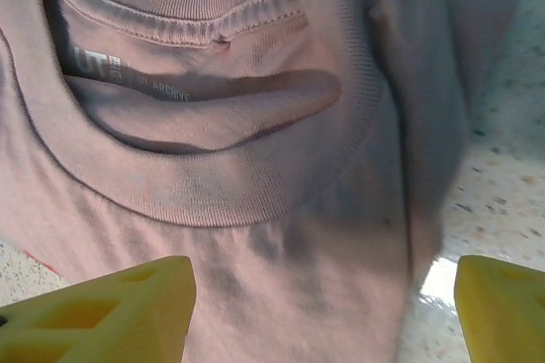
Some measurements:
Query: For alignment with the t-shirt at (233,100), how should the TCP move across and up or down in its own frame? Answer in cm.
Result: Aligning the claw with the t-shirt at (233,100) in the gripper's own frame takes 2.8cm left and 2.7cm up.
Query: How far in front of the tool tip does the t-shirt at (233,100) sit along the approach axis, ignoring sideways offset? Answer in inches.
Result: Measured along the approach axis, the fingertips are short of the t-shirt at (233,100) by 1.8in.
